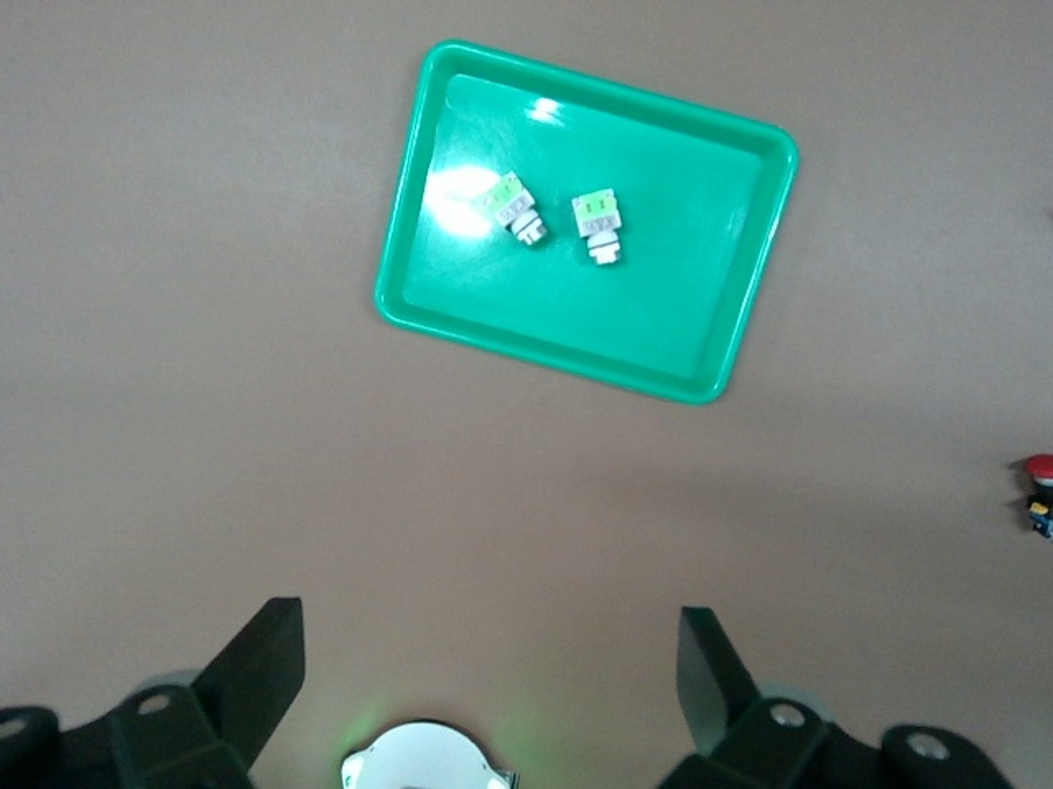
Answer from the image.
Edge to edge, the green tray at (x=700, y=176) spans 333 millimetres.
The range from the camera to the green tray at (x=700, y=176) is 577 millimetres.
